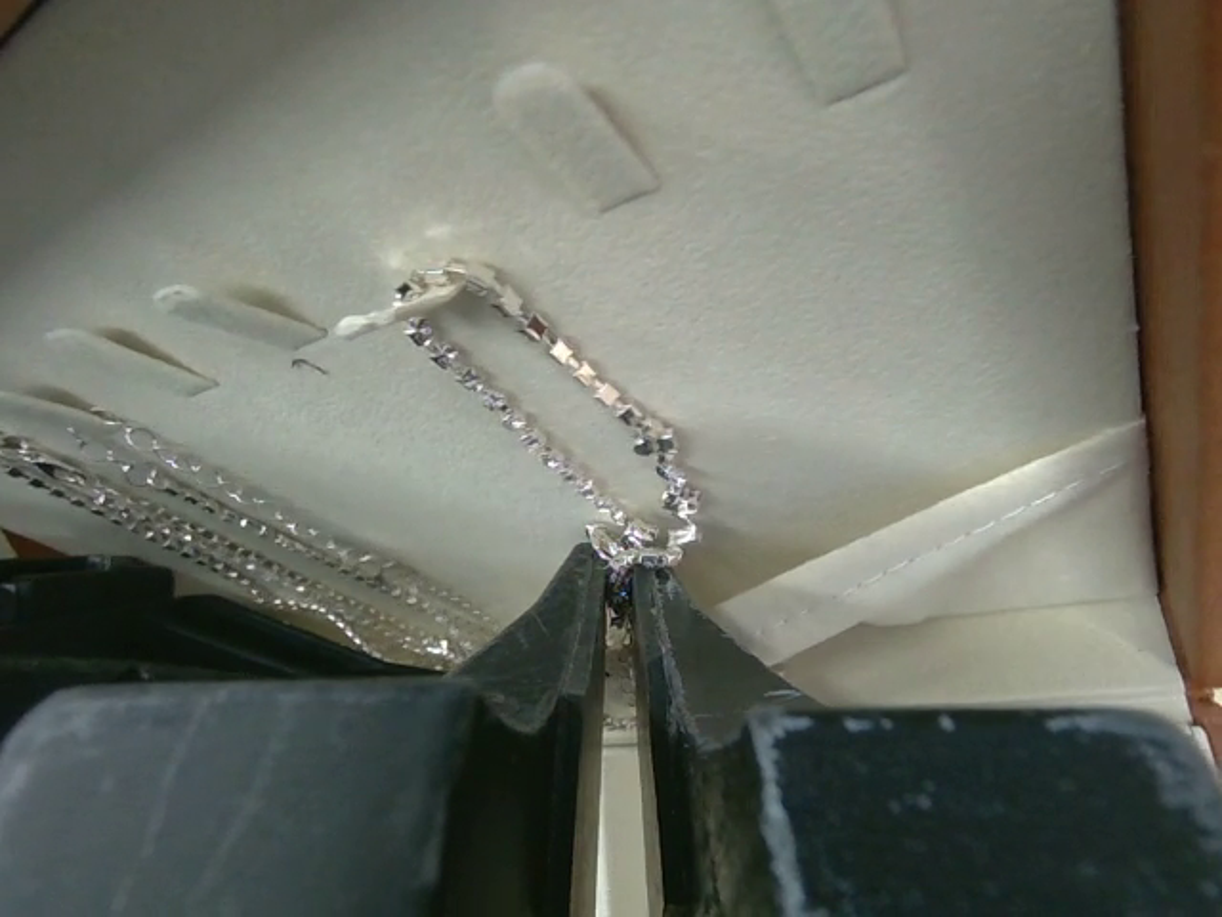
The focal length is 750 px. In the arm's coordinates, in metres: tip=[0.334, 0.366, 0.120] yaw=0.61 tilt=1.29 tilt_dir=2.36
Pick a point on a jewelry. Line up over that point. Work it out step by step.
Jewelry: at (634, 543)
Where the gripper would land: (619, 560)
Offset right in the image ≈ 0.009 m
Offset up in the image ≈ 0.000 m
Image right, in the arm's axes = (cos(yaw), sin(yaw)) = (cos(0.61), sin(0.61)) = (0.820, 0.573)
Image up, in the arm's axes = (-sin(yaw), cos(yaw)) = (-0.573, 0.820)
Move = offset right × image right + offset up × image up = 0.009 × (0.820, 0.573) + 0.000 × (-0.573, 0.820) = (0.007, 0.005) m
New position = tip + move = (0.334, 0.366) + (0.007, 0.005) = (0.341, 0.371) m
Distance to move = √(0.007² + 0.005²) = 0.009 m
Lined up to begin with (within 0.02 m)? 0.009 < 0.02, so yes
